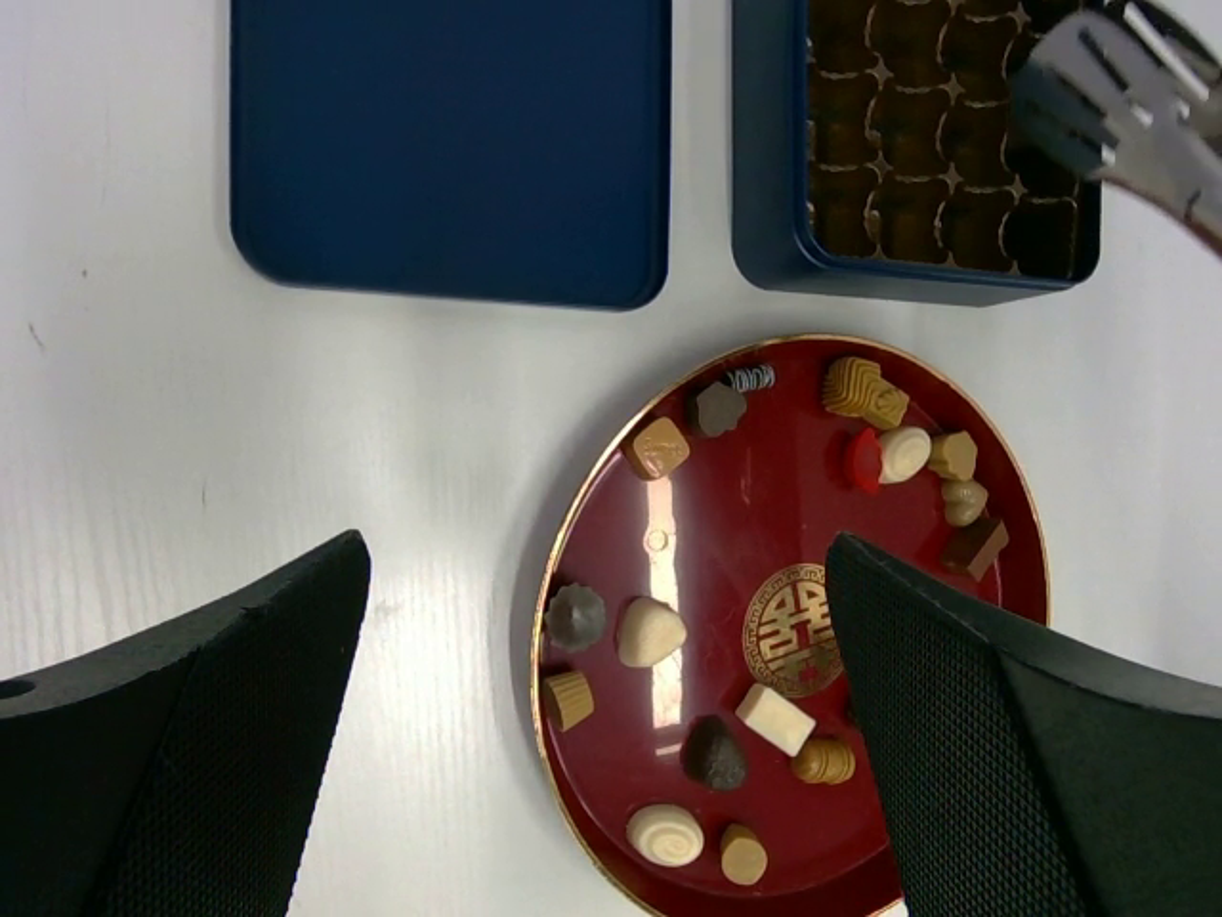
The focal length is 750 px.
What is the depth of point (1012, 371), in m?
0.442
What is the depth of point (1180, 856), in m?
0.062
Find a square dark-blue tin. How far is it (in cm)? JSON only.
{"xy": [888, 182], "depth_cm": 35.1}
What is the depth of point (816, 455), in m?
0.389
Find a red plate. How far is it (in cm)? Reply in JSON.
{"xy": [722, 535], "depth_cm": 37.2}
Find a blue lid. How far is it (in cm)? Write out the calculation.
Pixel: (440, 148)
Opposite edges: (231, 154), (667, 154)
Size in pixels = 667 - 231 = 436 px
Actual size ≈ 19.0 cm
Depth = focal length * actual size / size in pixels = 750 * 19.0 / 436 = 32.7 cm
